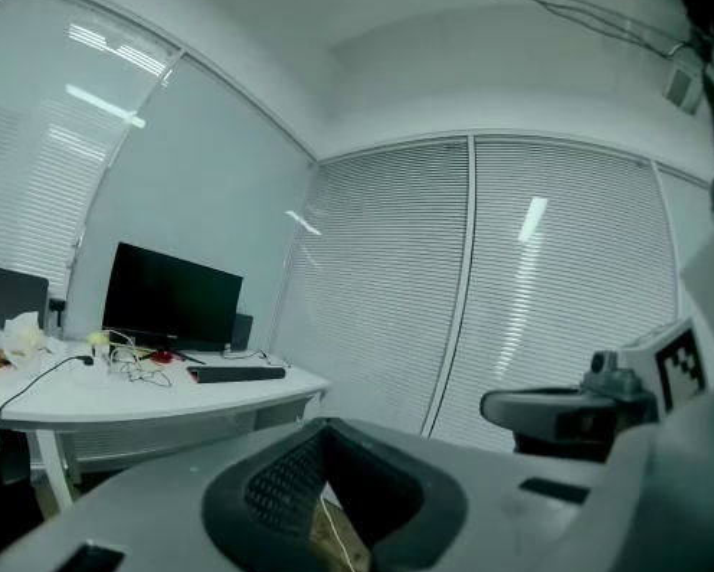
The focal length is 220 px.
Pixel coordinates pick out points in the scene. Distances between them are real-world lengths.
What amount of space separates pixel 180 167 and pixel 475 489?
1422mm

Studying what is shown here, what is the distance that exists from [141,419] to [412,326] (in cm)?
117.0

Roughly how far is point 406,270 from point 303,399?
3.138 feet

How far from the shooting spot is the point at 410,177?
135.4 cm

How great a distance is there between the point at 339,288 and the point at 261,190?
2.790 feet

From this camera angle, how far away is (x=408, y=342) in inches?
43.71

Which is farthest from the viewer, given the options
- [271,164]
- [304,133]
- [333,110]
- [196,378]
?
[333,110]

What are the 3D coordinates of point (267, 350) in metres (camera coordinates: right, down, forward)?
(-0.670, 0.484, 1.485)

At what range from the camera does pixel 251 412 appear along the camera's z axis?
130.4 centimetres

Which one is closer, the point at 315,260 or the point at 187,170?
the point at 187,170

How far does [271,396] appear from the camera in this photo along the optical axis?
780mm

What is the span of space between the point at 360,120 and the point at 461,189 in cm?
112.7

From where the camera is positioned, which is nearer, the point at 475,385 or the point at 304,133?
the point at 475,385

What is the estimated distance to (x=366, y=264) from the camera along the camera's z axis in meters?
1.334

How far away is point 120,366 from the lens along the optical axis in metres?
0.468

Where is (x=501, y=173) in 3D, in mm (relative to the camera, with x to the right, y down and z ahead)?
(834, -647, 1108)

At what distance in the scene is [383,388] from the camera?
1.092 meters

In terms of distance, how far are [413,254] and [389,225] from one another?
0.251m

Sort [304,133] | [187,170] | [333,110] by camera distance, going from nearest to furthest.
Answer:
[187,170], [304,133], [333,110]

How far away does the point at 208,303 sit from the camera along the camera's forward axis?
907 mm

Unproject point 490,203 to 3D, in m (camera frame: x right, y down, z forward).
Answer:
(0.727, -0.452, 1.104)

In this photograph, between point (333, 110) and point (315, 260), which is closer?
point (315, 260)

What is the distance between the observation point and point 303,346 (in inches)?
54.31
